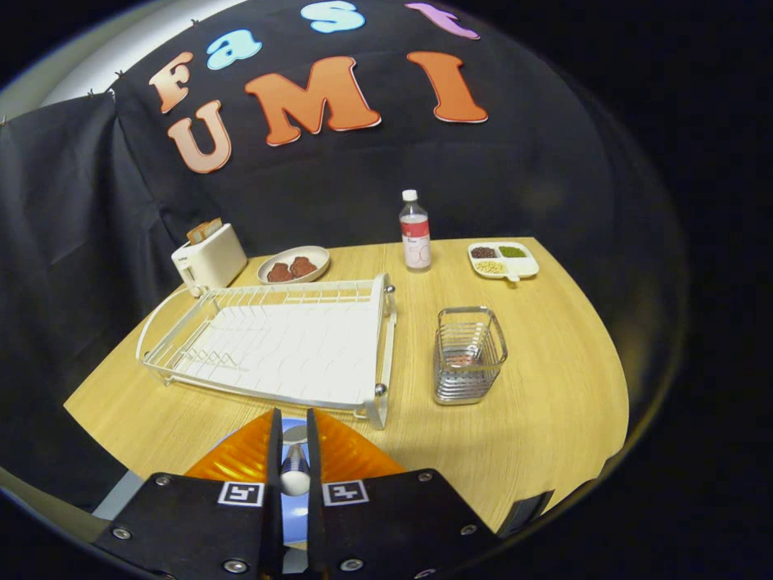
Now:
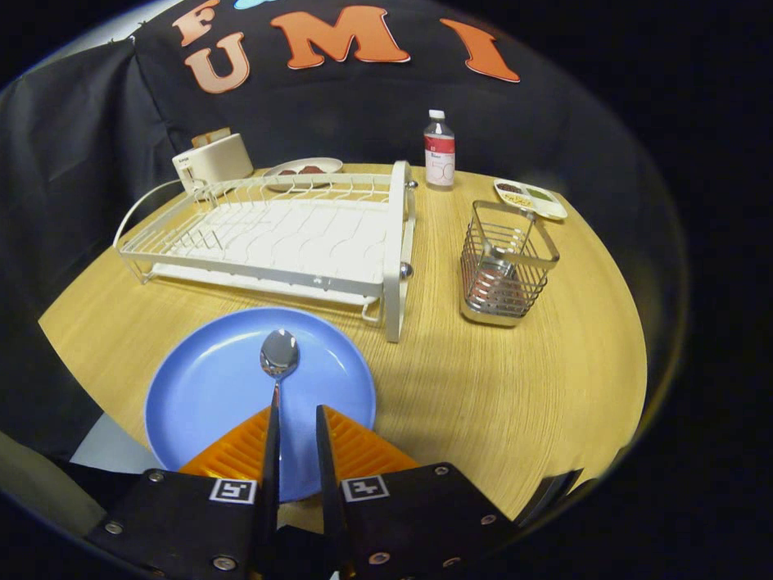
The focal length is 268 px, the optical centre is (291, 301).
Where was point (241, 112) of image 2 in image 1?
[230, 196]
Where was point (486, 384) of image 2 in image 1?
[454, 451]
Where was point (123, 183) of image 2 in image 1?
[124, 270]
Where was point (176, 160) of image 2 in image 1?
[175, 258]
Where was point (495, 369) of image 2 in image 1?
[462, 439]
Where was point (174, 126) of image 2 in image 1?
[165, 207]
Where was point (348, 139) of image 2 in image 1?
[330, 221]
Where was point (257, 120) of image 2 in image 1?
[245, 204]
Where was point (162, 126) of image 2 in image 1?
[154, 207]
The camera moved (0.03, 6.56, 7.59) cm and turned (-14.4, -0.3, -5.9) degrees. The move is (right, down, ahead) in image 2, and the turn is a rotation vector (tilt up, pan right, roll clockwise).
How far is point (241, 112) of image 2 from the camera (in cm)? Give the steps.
Match in image 1: (230, 196)
Lens distortion: too large to triangulate
Estimated depth ≈ 63.1 cm
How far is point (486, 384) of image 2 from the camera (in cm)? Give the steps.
Match in image 1: (454, 451)
Lens distortion: too large to triangulate
Estimated depth ≈ 16.1 cm
